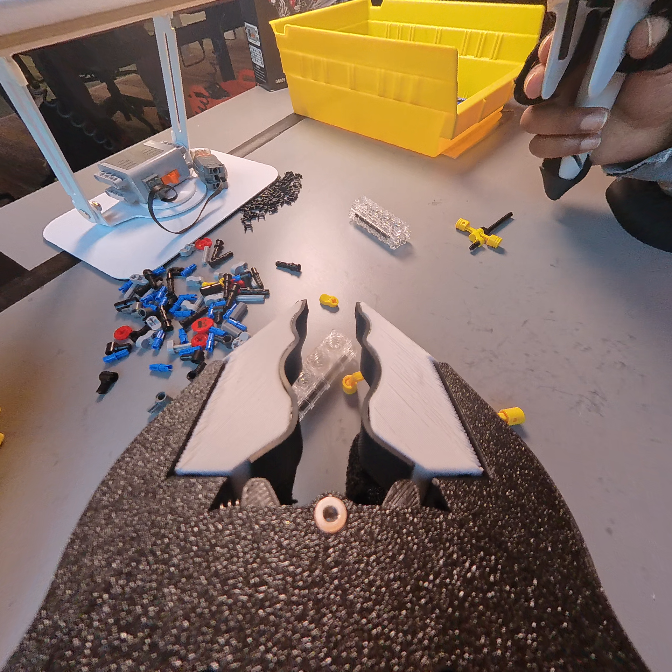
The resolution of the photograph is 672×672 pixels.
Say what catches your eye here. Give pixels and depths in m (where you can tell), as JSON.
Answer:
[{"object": "grey table", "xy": [509, 345], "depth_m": 0.203}, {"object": "yellow bin", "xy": [381, 91], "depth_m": 0.340}, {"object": "clear plate", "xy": [323, 367]}]

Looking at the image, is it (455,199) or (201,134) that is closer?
(455,199)

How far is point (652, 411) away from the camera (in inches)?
6.80

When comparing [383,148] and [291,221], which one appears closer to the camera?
[291,221]

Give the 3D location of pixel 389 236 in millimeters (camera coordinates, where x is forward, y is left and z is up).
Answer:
(259, -49, 91)

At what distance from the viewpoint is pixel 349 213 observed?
29.0 centimetres

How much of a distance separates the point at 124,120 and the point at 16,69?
2720 millimetres

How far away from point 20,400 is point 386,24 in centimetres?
67.9

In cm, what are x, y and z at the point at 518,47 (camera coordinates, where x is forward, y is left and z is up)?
(37.5, -24.3, 38.4)

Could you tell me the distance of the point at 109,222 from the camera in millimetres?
294

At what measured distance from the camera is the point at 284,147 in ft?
1.301

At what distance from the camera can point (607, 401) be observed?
177 mm

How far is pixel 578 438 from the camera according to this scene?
16.6 centimetres

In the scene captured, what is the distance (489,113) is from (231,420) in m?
0.467

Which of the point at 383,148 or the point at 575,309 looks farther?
the point at 383,148

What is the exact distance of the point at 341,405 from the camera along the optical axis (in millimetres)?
183

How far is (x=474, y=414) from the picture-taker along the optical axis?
0.077 meters

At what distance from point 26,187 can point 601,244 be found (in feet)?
8.843
